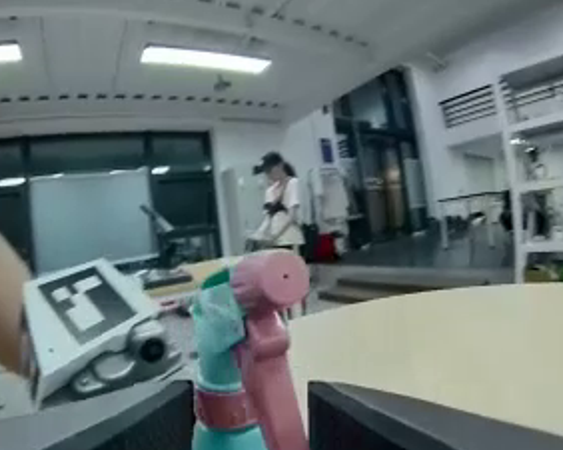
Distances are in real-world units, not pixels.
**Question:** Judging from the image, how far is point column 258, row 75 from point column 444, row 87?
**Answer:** ~5.57 m.

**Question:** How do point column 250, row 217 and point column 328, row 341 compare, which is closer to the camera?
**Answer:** Point column 328, row 341.

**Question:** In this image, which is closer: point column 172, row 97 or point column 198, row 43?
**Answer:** Point column 198, row 43.

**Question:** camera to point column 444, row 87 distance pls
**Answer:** ~6.67 m.

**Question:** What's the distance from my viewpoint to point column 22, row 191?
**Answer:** ~2.93 m.

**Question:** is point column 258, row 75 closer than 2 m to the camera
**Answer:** No.

